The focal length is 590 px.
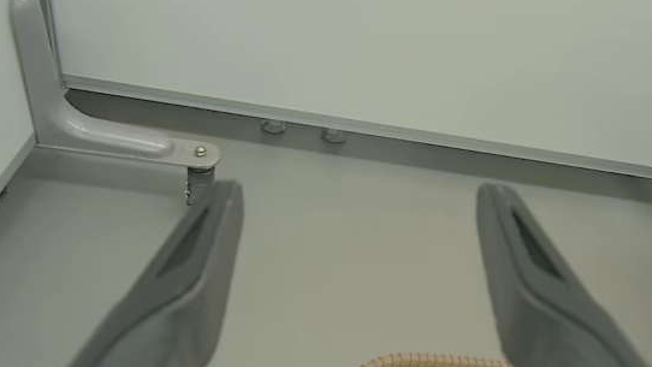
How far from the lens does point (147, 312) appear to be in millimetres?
79

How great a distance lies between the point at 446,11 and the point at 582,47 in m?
0.183

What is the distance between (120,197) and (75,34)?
21.5cm

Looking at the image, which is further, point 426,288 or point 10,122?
point 426,288

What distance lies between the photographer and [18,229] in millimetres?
680

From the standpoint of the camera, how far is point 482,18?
0.705 meters

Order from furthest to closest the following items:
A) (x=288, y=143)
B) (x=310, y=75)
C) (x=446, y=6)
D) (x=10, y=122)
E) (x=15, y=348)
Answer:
(x=288, y=143) > (x=310, y=75) > (x=446, y=6) > (x=10, y=122) > (x=15, y=348)

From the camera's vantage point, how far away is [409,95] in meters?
0.777

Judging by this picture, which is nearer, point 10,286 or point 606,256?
point 10,286

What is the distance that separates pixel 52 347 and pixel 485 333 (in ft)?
1.492

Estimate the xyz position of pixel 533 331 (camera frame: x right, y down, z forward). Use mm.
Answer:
(28, 20, 79)

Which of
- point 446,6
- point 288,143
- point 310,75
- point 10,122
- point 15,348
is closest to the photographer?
point 15,348

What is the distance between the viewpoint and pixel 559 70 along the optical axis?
74.6cm

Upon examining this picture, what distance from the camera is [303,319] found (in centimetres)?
64.4

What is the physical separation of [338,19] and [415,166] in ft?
0.875

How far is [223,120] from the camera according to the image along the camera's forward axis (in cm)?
88.6

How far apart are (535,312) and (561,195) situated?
0.862m

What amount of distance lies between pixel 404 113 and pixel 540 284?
28.76 inches

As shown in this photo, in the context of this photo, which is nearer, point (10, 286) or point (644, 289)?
point (10, 286)

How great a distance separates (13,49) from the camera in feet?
1.970

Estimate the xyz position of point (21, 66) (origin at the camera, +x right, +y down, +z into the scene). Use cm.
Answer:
(-32.1, -12.4, 61.8)

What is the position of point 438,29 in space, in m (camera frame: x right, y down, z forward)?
(0.140, -0.191, 0.717)

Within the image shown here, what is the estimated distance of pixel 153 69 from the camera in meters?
0.767
